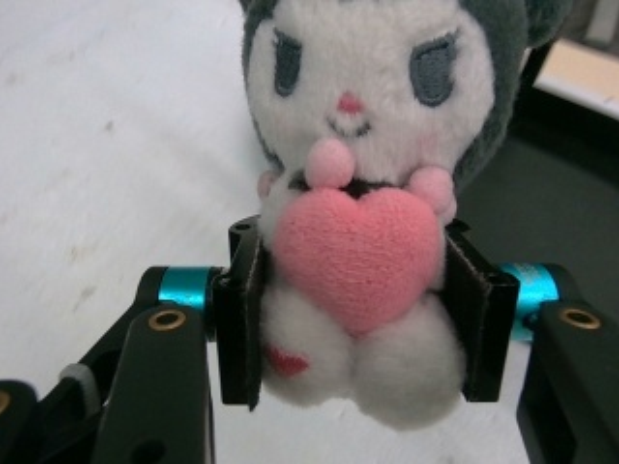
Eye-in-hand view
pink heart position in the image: (358, 256)
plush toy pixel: (364, 194)
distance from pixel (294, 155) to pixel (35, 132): 33.2 centimetres
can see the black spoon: nope
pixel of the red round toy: not in frame
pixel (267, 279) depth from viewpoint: 8.7 centimetres
